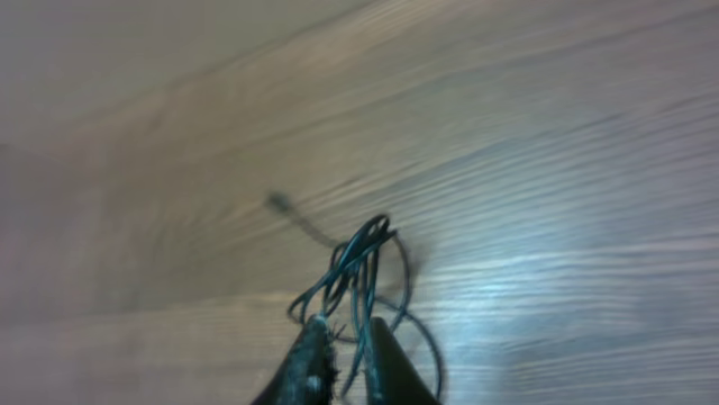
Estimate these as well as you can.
I'd like to know the distance between the spot at pixel (569, 315) and the spot at pixel (89, 59). I need it in millimetres.
715 mm
Which of the spot at pixel (606, 126) and the spot at pixel (369, 72) is the camera farther from?
the spot at pixel (369, 72)
Please report the distance between the lens and the spot at pixel (225, 87). I need it in millimetres.
566 mm
Quick one: the spot at pixel (647, 212) nearer the lens than the spot at pixel (89, 59)? (Y/N)
Y
Please compute the straight-line distance between the spot at pixel (225, 87) and the spot at pixel (369, 72). I need it in millimetres.
241 mm
What's the depth to the spot at pixel (595, 153) (millimetres)?
338 mm
distance camera the spot at pixel (569, 315)
I need it in millimetres.
309 mm
How far are the spot at pixel (595, 153) and the spot at pixel (647, 212) from each other (millimetres)?
66 mm
